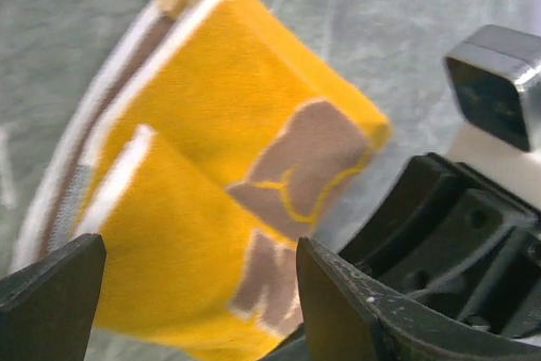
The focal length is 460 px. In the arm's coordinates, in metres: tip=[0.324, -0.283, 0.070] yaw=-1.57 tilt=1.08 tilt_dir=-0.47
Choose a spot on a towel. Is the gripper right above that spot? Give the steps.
Towel: at (219, 141)
Going straight down, the gripper lands at: (159, 241)
Gap right in the picture ~ 0.044 m
Gap up in the picture ~ 0.042 m
Picture right, in the arm's axes = (cos(yaw), sin(yaw)) = (cos(-1.57), sin(-1.57)) = (0.001, -1.000)
Picture up, in the arm's axes = (-sin(yaw), cos(yaw)) = (1.000, 0.001)
Move = gap right * picture right + gap up * picture up = 0.044 * (0.001, -1.000) + 0.042 * (1.000, 0.001) = (0.042, -0.044) m
Goal = tip + move = (0.324, -0.283) + (0.042, -0.044) = (0.366, -0.327) m
Length of the move = sqrt(0.042**2 + (-0.044)**2) = 0.061 m
Lined up (within 0.02 m)? 0.061 >= 0.02, so no
